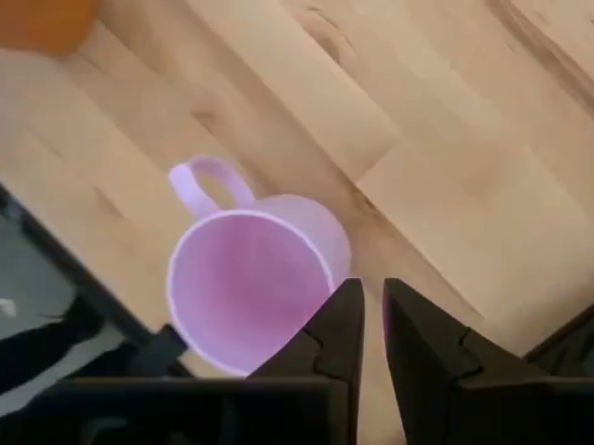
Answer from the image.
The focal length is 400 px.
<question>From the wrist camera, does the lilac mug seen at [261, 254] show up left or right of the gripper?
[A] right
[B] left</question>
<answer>B</answer>
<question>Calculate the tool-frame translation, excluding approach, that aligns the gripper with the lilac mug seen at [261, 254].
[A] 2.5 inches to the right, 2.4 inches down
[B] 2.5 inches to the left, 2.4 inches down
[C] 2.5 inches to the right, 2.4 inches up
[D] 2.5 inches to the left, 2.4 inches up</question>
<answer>B</answer>
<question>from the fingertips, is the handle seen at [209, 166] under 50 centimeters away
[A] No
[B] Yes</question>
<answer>B</answer>
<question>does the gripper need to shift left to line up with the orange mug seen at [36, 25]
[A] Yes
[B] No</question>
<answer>A</answer>
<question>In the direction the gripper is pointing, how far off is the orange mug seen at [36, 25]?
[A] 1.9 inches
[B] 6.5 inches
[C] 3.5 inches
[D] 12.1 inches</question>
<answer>B</answer>
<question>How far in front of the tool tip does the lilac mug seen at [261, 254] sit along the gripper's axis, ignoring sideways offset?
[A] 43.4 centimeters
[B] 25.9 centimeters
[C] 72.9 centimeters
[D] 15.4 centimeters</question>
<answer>D</answer>
